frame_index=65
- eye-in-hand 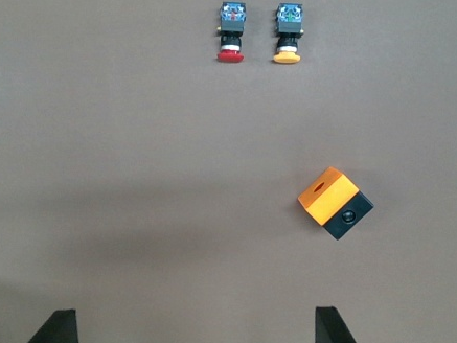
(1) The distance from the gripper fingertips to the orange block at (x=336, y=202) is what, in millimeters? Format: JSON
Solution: {"answer_mm": 428}
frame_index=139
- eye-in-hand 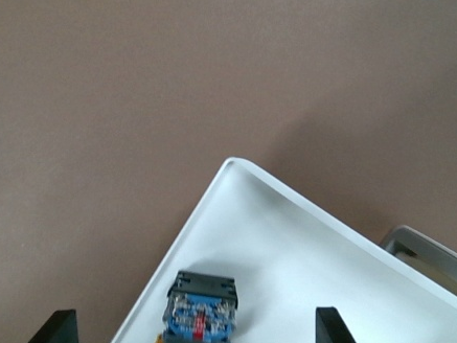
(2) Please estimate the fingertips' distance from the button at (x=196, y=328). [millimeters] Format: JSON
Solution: {"answer_mm": 47}
